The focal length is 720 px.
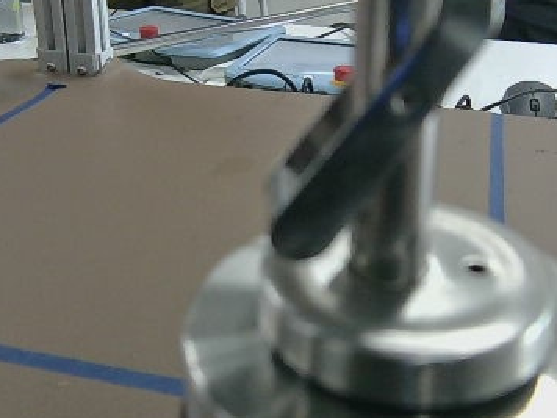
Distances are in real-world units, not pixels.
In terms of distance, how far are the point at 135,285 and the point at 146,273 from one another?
0.042 ft

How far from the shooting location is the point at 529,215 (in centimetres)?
46.9

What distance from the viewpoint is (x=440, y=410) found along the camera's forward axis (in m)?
0.129

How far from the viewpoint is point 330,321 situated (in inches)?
5.22

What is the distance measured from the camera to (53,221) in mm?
453

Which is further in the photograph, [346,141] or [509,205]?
[509,205]

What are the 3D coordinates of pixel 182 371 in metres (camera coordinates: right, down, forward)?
(-0.043, 0.073, 0.331)

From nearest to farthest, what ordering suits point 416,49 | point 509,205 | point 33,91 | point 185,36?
point 416,49 → point 509,205 → point 33,91 → point 185,36

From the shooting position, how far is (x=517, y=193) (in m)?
0.497

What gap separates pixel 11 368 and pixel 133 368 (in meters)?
0.054

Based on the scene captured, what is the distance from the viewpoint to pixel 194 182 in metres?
0.503

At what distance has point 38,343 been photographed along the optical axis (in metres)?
0.348

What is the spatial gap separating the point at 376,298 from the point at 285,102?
529mm

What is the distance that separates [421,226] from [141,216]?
0.338 m

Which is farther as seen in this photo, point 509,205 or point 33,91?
point 33,91

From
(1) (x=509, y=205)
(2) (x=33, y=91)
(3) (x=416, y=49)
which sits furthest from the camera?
(2) (x=33, y=91)

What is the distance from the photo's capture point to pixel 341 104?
0.140 m

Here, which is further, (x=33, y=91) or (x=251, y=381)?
(x=33, y=91)

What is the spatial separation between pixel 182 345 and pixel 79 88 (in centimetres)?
39.6

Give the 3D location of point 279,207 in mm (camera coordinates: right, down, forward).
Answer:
(0, 0, 142)

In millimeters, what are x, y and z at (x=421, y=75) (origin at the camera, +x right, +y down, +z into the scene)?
(25, -24, 126)

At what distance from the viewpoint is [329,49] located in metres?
1.084

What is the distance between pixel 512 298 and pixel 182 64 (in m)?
0.959
